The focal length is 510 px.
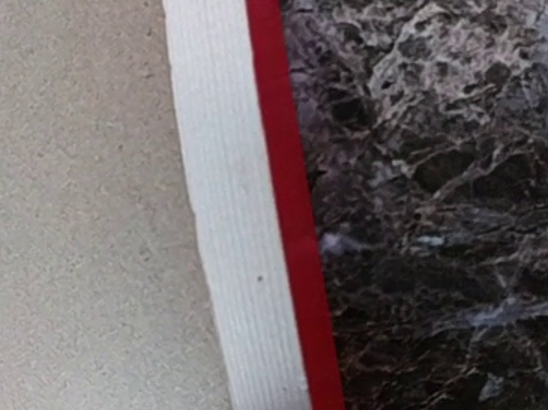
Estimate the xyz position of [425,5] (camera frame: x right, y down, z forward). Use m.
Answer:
(0.028, -0.039, 0.091)

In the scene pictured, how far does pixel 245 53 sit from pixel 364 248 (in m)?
0.04

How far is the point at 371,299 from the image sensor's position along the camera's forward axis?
0.326 feet

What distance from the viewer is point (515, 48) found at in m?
0.09

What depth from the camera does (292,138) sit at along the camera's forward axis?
0.10 m

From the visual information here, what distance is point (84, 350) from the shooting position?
122 millimetres

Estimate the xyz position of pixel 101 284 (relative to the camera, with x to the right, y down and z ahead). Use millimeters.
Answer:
(-42, 19, 118)

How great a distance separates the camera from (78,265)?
12.0 centimetres

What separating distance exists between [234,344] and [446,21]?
0.07 m

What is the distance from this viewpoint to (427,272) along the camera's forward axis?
0.312 ft

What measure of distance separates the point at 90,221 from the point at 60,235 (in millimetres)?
11

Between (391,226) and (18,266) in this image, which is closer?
(391,226)

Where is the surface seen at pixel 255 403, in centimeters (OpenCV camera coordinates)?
(-0.4, 4.0, 9.9)

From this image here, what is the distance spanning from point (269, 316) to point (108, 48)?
7.0 centimetres

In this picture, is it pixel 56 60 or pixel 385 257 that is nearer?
pixel 385 257

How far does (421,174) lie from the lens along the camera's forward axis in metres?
0.09

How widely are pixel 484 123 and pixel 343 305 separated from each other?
0.148ft

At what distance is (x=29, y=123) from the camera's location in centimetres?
12.2

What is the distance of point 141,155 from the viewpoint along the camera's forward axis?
0.365ft

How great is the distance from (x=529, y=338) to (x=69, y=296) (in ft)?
0.35
